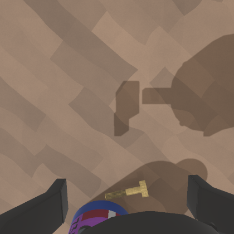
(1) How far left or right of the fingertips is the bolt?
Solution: 0.007 m to the right
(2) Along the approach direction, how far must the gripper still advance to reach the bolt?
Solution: 0.062 m
